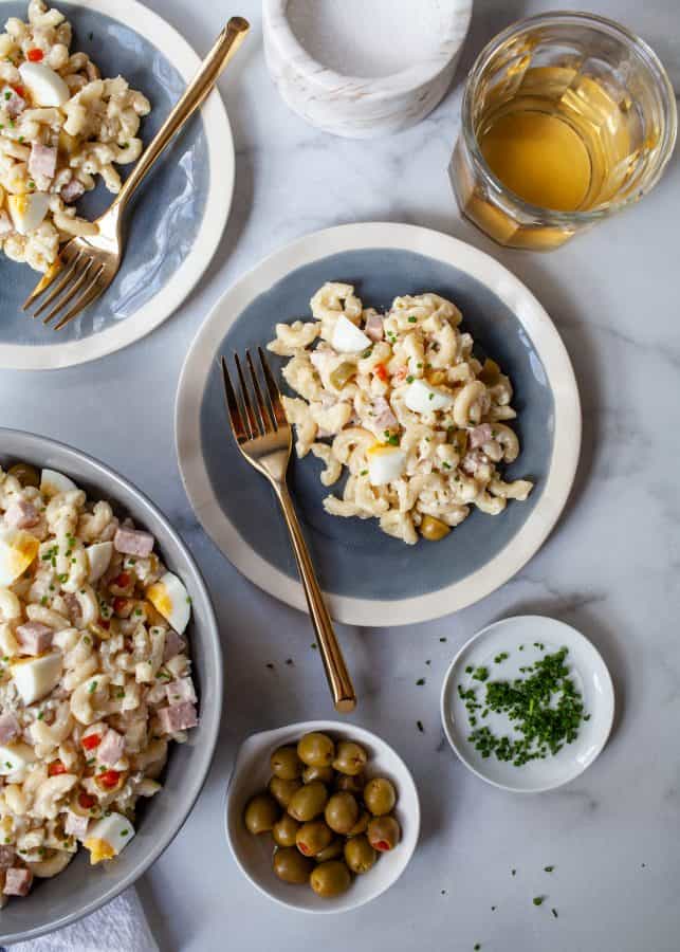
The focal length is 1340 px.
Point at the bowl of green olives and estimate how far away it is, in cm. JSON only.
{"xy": [320, 816], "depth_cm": 70.5}
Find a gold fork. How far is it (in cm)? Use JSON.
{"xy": [272, 464], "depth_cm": 71.1}
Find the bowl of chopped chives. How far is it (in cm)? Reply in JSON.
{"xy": [528, 705], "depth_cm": 73.4}
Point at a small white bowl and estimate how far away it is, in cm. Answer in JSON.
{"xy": [263, 845], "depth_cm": 72.0}
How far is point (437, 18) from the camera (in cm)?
69.8
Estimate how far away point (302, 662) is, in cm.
74.2
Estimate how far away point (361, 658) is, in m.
0.744
